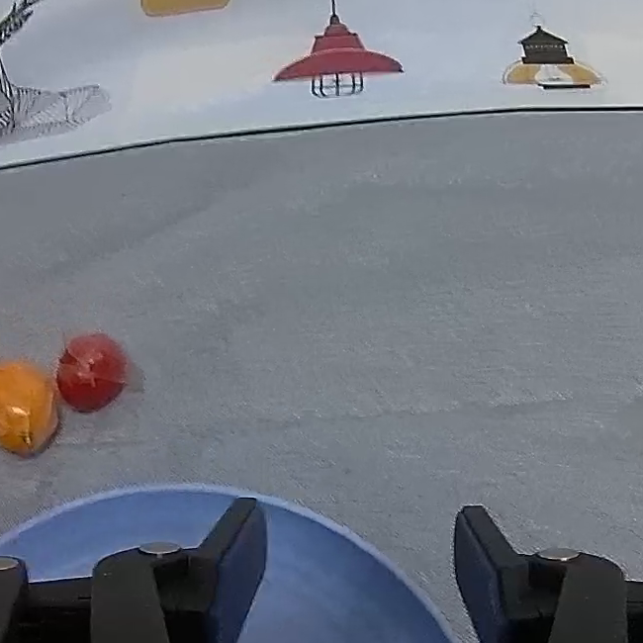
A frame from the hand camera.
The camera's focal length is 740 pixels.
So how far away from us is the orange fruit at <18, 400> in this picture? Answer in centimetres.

About 28.1 cm.

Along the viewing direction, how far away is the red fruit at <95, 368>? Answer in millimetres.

About 297 mm.

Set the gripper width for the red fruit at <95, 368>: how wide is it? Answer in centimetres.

About 3.3 cm.

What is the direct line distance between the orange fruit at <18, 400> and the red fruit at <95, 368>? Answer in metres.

About 0.036 m.

